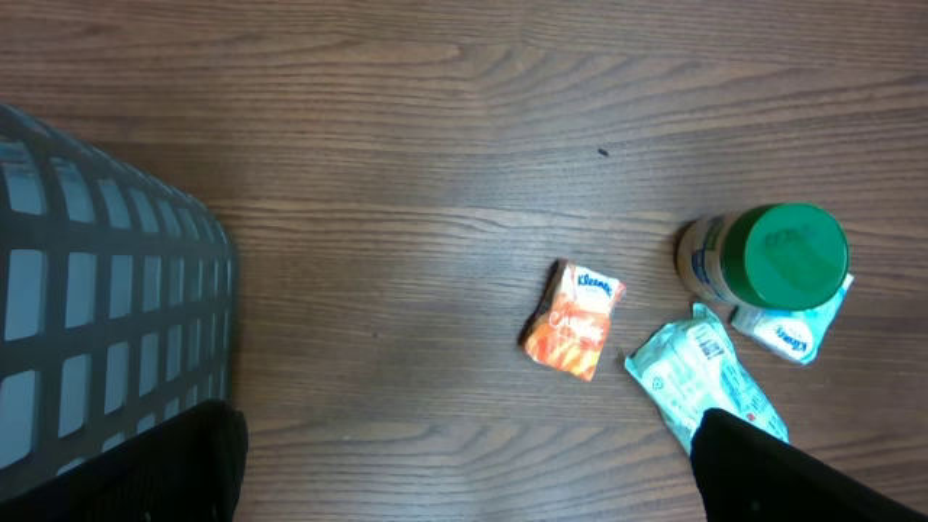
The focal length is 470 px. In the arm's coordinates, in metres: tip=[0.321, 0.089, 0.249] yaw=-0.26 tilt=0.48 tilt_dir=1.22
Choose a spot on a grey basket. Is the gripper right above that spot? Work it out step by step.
Grey basket: at (121, 260)
Going straight down, the gripper lands at: (446, 313)
Error right in the image ≈ -0.137 m
Error up in the image ≈ 0.034 m
Image right, in the arm's axes = (cos(yaw), sin(yaw)) = (cos(-0.26), sin(-0.26)) = (0.966, -0.257)
Image up, in the arm's axes = (-sin(yaw), cos(yaw)) = (0.257, 0.966)
Move = error right * image right + error up * image up = -0.137 * (0.966, -0.257) + 0.034 * (0.257, 0.966) = (-0.124, 0.068) m
New position = tip + move = (0.321, 0.089) + (-0.124, 0.068) = (0.197, 0.157) m
Length of the move = sqrt((-0.124)^2 + 0.068^2) = 0.141 m
Lined up (within 0.02 m)? 0.141 >= 0.02, so no
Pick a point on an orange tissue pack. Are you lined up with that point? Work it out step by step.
Orange tissue pack: at (569, 328)
Going straight down, the gripper lands at: (446, 313)
Error right in the image ≈ 0.084 m
Error up in the image ≈ -0.008 m
Image right, in the arm's axes = (cos(yaw), sin(yaw)) = (cos(-0.26), sin(-0.26)) = (0.966, -0.257)
Image up, in the arm's axes = (-sin(yaw), cos(yaw)) = (0.257, 0.966)
Move = error right * image right + error up * image up = 0.084 * (0.966, -0.257) + (-0.008) * (0.257, 0.966) = (0.079, -0.029) m
New position = tip + move = (0.321, 0.089) + (0.079, -0.029) = (0.400, 0.060) m
Length of the move = sqrt(0.079^2 + (-0.029)^2) = 0.084 m
Lined up (within 0.02 m)? 0.084 >= 0.02, so no
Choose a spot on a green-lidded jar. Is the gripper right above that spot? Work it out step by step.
Green-lidded jar: at (764, 254)
Going straight down, the gripper lands at: (446, 313)
Error right in the image ≈ 0.186 m
Error up in the image ≈ 0.044 m
Image right, in the arm's axes = (cos(yaw), sin(yaw)) = (cos(-0.26), sin(-0.26)) = (0.966, -0.257)
Image up, in the arm's axes = (-sin(yaw), cos(yaw)) = (0.257, 0.966)
Move = error right * image right + error up * image up = 0.186 * (0.966, -0.257) + 0.044 * (0.257, 0.966) = (0.191, -0.005) m
New position = tip + move = (0.321, 0.089) + (0.191, -0.005) = (0.512, 0.084) m
Length of the move = sqrt(0.191^2 + (-0.005)^2) = 0.191 m
Lined up (within 0.02 m)? 0.191 >= 0.02, so no
